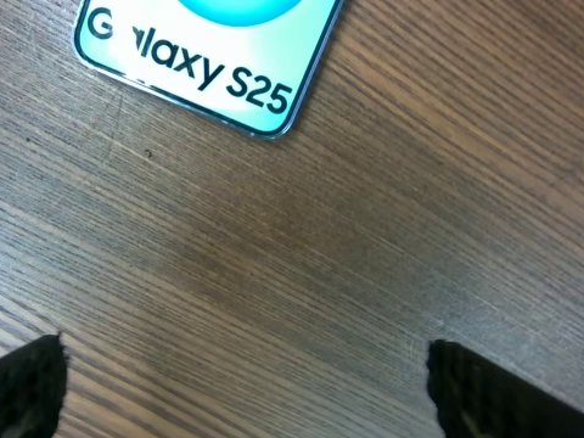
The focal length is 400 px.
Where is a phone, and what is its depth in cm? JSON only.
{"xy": [223, 55], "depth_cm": 11.7}
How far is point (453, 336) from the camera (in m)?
0.145
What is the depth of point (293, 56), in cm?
11.8
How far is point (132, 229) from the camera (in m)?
0.133
